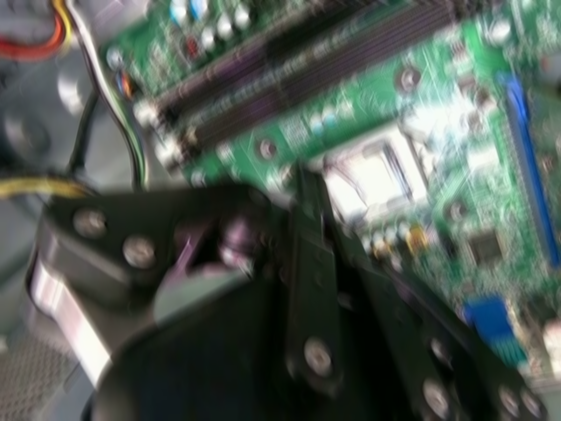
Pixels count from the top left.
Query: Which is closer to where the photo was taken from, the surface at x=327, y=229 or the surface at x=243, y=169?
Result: the surface at x=327, y=229
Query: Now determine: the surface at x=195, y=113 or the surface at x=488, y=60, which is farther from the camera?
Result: the surface at x=195, y=113
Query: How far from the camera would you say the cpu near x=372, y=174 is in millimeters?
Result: 175 mm
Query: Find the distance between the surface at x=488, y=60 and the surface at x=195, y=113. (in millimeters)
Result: 136 mm
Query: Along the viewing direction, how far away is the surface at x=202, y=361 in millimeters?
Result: 60 mm
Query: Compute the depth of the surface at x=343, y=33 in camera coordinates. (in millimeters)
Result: 151 mm
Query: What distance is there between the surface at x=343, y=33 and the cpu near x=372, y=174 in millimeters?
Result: 67 mm
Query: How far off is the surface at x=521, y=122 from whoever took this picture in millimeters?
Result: 148 mm
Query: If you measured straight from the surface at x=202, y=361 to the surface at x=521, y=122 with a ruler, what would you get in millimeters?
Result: 160 mm
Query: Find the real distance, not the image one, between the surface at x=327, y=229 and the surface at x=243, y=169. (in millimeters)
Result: 80 mm
